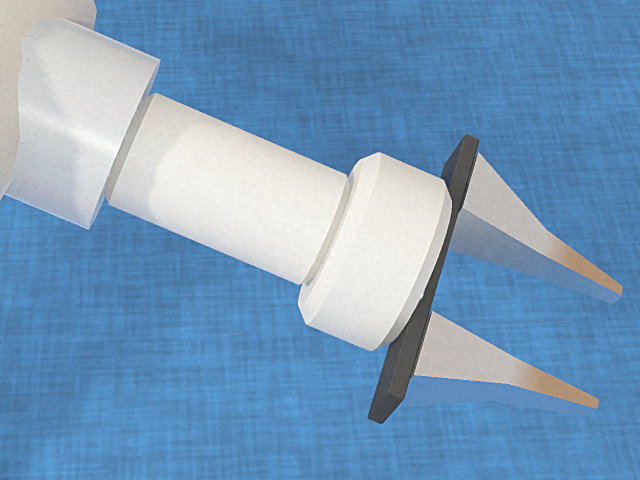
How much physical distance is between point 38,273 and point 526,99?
0.386 meters

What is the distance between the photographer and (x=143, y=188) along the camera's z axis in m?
0.529

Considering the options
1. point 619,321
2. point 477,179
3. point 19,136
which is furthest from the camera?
point 619,321

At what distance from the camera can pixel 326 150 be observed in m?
1.104

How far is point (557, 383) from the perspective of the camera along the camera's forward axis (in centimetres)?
54.5

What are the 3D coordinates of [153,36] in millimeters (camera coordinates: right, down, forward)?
(-127, -156, 1193)

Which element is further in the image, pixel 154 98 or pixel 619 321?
pixel 619 321

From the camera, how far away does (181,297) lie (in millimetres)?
996

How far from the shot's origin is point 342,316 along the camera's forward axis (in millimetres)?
533

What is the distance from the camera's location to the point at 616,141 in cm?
112.1

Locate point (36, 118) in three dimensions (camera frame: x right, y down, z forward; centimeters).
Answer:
(-9.3, -4.0, 51.2)

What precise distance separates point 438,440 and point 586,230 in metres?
0.213

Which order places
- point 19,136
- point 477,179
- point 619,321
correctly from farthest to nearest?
point 619,321 → point 477,179 → point 19,136

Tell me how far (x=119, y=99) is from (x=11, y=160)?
41 mm

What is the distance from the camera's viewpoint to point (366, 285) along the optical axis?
52.4 cm

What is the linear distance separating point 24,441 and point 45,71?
439 mm

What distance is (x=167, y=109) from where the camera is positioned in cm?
53.4

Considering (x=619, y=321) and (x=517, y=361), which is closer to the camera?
(x=517, y=361)

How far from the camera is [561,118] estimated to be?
1.138 meters

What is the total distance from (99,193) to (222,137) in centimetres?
4.7

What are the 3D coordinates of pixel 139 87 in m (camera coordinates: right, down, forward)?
(-0.060, -0.051, 0.520)

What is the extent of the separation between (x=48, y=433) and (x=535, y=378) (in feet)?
1.456
